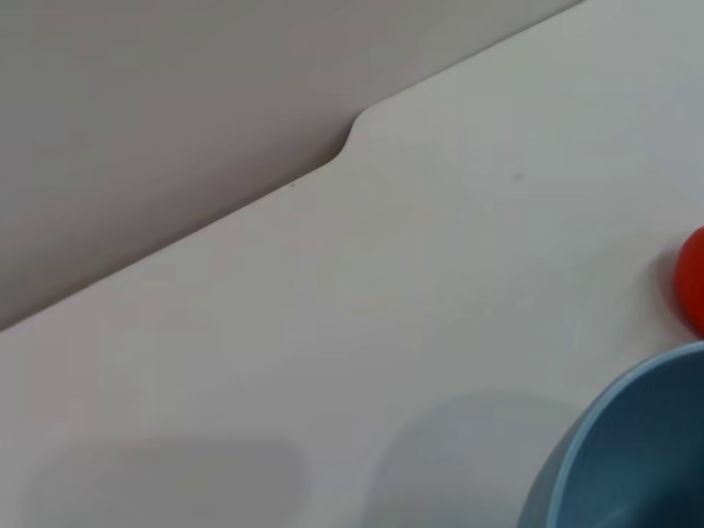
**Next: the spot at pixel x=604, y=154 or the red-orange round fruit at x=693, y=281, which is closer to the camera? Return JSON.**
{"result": "red-orange round fruit at x=693, y=281"}

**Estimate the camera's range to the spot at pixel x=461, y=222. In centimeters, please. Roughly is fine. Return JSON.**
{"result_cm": 38}

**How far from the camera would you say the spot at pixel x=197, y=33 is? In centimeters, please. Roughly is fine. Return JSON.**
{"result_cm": 30}

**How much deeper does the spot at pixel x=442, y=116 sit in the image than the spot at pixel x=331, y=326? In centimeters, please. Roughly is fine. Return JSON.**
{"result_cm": 12}

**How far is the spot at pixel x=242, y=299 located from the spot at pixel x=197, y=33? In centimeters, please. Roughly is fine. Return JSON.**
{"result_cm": 12}

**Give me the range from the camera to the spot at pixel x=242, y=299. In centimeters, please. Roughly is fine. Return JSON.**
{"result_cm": 33}

